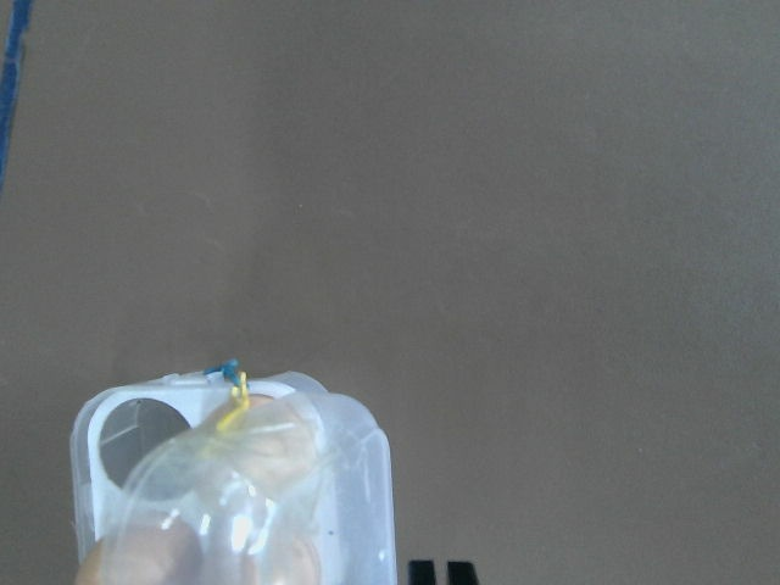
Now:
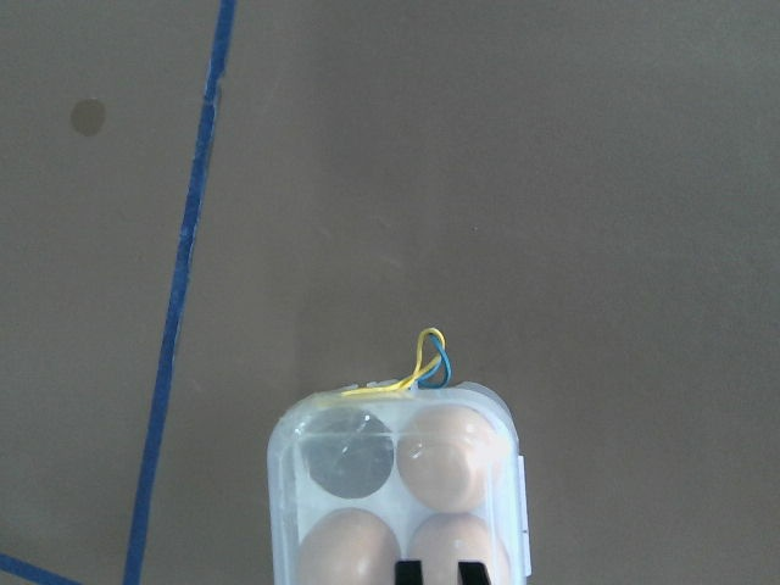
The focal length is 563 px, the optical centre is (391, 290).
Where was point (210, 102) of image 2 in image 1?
[12, 60]
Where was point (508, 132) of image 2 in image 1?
[334, 101]
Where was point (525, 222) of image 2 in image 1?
[352, 199]
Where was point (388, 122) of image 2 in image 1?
[207, 87]
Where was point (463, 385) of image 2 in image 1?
[281, 376]
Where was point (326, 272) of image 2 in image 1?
[141, 252]
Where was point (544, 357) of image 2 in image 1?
[370, 344]
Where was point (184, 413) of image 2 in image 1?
out of view
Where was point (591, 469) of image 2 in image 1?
[417, 461]
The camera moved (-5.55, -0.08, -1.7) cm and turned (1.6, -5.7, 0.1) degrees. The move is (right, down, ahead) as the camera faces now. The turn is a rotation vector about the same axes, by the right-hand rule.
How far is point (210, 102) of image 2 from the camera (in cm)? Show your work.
In image 1: (12, 60)
Lens distortion: small
With the camera's turn undone = (12, 60) rotated by (-1.6, 5.7, -0.1) degrees = (92, 91)
Parallax in x = 92 - 210 = -118 px
Pixels from centre = 92 - 391 = -299 px
Depth = (focal length · move right - pixels from centre · move ahead) / parallax = (563 · (-5.55) - (-299) · (-1.7)) / (-118) = (-3124.65 - 508.3) / (-118) = -3632.95 / (-118) = 30.8 cm
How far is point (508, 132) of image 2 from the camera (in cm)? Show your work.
In image 1: (334, 101)
Lens distortion: small
With the camera's turn undone = (334, 101) rotated by (-1.6, 5.7, -0.1) degrees = (390, 119)
Parallax in x = 390 - 508 = -118 px
Pixels from centre = 390 - 391 = -1 px
Depth = (focal length · move right - pixels from centre · move ahead) / parallax = (563 · (-5.55) - (-1) · (-1.7)) / (-118) = (-3124.65 - 1.7) / (-118) = -3126.35 / (-118) = 26.5 cm
